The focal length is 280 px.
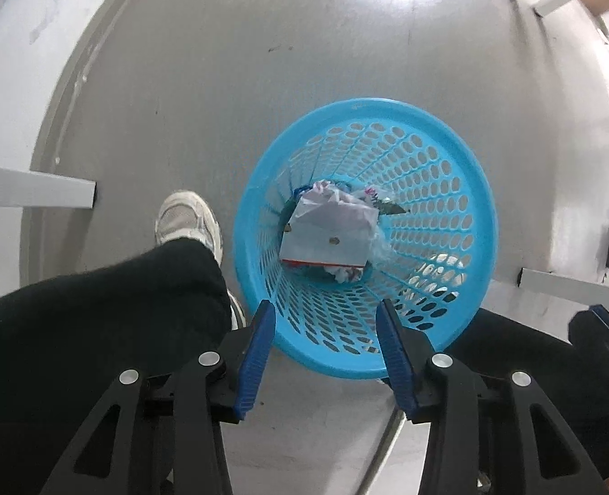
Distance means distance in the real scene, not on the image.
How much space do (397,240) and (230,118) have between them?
355mm

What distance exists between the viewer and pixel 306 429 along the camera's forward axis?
0.508 metres

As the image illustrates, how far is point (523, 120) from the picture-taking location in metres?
0.504

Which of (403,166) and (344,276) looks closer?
(403,166)

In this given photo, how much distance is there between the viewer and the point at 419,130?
0.243 m

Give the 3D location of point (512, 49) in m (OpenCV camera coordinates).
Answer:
(0.603, -0.587, 0.482)

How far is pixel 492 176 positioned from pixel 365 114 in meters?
0.456

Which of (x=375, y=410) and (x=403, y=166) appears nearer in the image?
(x=403, y=166)

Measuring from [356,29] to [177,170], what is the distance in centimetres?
45.9

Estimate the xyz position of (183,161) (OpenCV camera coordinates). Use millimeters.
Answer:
(-213, -148, 436)

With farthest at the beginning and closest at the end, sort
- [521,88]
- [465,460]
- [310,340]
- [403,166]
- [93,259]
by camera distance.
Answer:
[521,88], [93,259], [403,166], [310,340], [465,460]

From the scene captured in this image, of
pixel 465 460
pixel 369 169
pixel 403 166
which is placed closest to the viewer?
pixel 465 460

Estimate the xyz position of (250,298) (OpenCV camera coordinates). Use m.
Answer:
(-0.045, 0.042, 0.225)

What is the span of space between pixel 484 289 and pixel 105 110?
0.699m

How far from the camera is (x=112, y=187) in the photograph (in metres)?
0.422

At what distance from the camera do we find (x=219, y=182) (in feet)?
1.467

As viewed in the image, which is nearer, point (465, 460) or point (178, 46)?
point (465, 460)

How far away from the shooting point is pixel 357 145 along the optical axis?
30.7 cm

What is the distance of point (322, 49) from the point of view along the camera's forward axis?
442 mm

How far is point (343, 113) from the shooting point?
227 millimetres

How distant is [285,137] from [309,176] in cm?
16.9

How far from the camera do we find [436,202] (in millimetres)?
321

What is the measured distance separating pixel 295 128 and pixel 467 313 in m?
0.253
